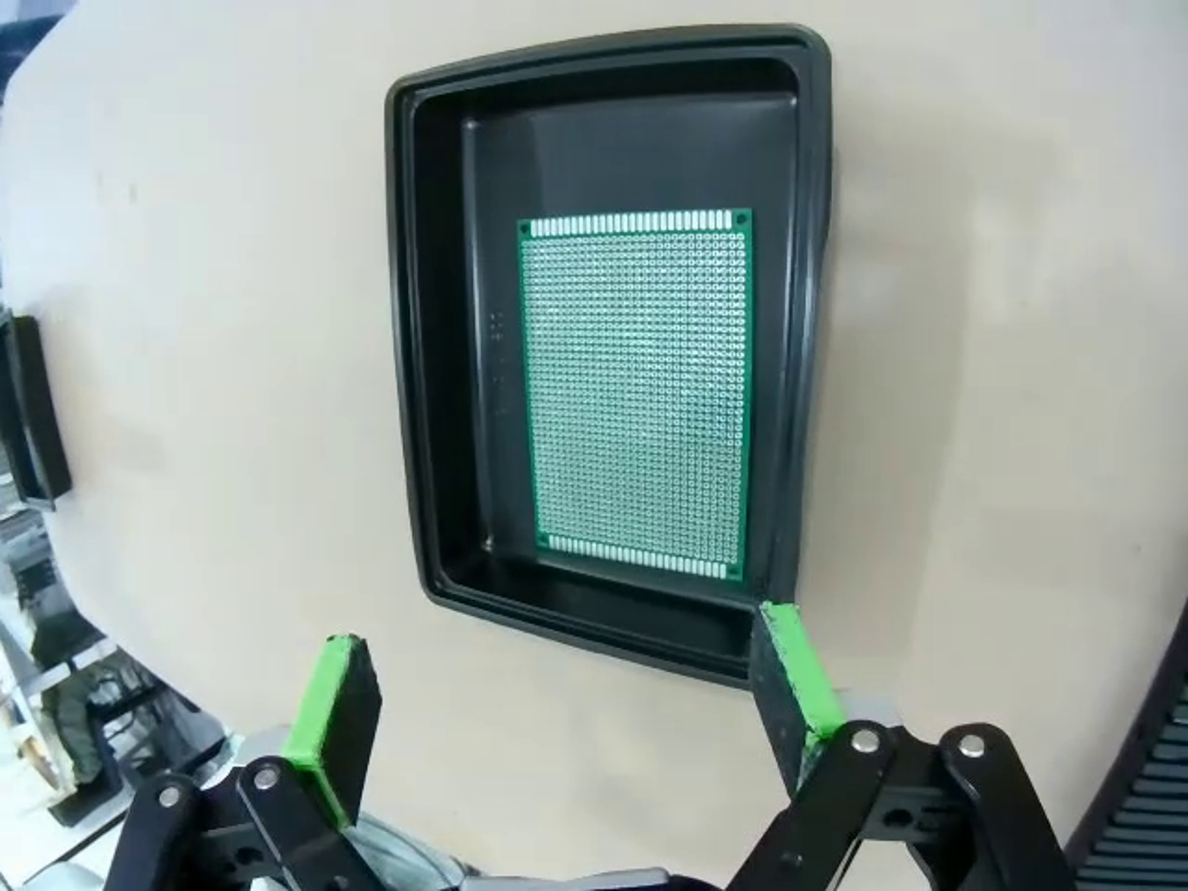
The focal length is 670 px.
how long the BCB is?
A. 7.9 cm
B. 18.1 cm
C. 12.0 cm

C. 12.0 cm

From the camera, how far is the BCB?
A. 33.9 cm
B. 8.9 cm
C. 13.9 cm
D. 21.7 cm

D. 21.7 cm

